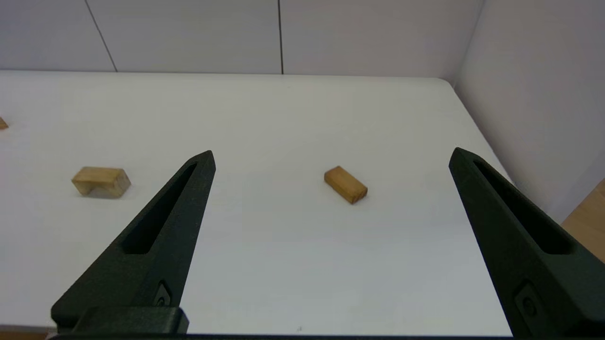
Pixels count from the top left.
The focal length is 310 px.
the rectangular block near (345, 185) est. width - 3.2 cm
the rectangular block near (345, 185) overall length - 6.2 cm
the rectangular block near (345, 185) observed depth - 40.9 cm
